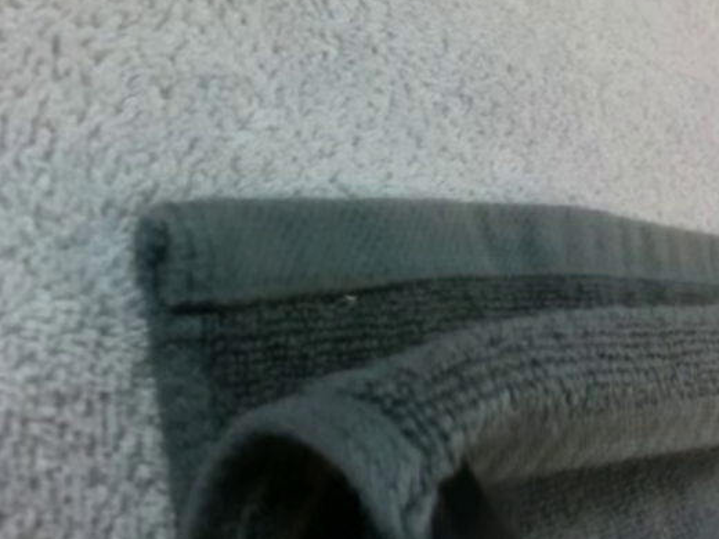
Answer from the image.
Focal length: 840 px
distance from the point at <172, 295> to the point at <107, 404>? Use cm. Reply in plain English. The estimated distance from the point at <107, 404> to the point at <172, 295> is 1.6 cm.
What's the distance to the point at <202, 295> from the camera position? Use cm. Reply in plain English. The camera is separated from the point at <202, 295> by 11.2 cm.
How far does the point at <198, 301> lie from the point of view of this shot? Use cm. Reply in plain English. The distance between the lens and the point at <198, 301> is 11.2 cm.
